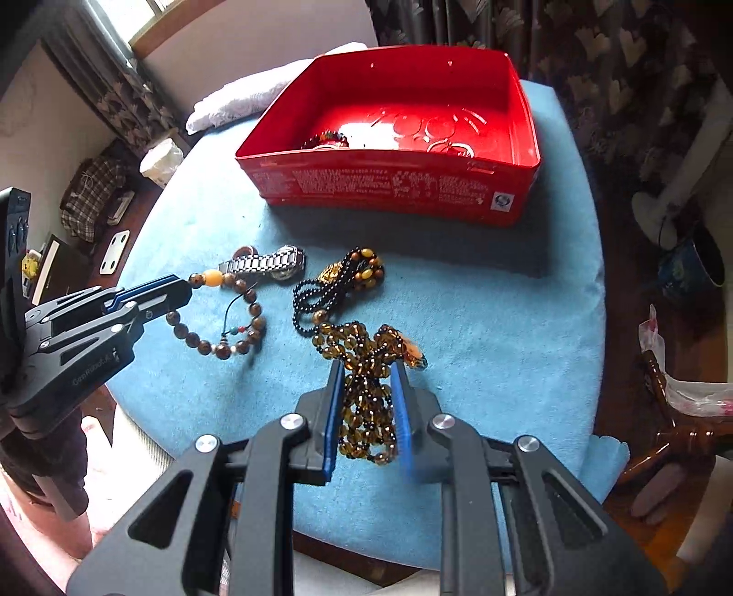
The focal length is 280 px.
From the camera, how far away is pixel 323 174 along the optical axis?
0.204 metres

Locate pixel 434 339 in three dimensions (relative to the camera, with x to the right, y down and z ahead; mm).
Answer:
(45, 26, 187)

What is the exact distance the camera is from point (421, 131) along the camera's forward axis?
26.1cm

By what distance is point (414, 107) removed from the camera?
27.9 cm

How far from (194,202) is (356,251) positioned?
0.852ft

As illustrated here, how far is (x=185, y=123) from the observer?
1161mm

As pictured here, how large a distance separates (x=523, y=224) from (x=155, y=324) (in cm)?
37.7

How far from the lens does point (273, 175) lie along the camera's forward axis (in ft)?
0.709

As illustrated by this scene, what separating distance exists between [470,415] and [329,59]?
16.79 inches

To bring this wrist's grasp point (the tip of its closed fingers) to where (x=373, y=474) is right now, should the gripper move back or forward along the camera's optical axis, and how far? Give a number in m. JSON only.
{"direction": "forward", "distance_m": 0.031}

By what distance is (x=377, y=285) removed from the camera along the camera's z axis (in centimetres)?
20.9

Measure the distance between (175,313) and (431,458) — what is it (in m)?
0.170

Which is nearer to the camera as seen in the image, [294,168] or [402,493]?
[402,493]

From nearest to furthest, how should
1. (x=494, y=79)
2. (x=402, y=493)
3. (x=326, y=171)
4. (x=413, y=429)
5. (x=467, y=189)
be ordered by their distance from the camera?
1. (x=413, y=429)
2. (x=402, y=493)
3. (x=467, y=189)
4. (x=326, y=171)
5. (x=494, y=79)

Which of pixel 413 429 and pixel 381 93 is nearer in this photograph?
pixel 413 429

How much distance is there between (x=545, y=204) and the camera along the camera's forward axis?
7.94 inches

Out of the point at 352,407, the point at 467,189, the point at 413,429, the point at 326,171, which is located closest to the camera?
the point at 413,429

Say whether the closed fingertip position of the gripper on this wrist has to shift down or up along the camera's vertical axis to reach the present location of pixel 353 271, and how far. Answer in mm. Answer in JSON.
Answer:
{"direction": "up", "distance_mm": 58}

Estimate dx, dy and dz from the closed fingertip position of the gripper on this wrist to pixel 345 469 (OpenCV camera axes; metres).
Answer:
(-0.016, 0.077, 0.035)

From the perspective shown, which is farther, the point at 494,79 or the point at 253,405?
the point at 494,79

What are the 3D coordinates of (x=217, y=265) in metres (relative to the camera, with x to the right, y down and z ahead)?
(-0.151, -0.036, 0.253)

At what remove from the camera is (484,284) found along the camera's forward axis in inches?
7.56

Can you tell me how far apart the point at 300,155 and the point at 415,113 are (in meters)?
0.175

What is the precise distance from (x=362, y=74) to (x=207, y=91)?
1.350 m

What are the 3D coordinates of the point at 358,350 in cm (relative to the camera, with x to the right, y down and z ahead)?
(-0.4, 2.2, 12.3)

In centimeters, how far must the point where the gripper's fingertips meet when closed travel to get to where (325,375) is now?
7.2

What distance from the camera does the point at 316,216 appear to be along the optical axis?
245 millimetres
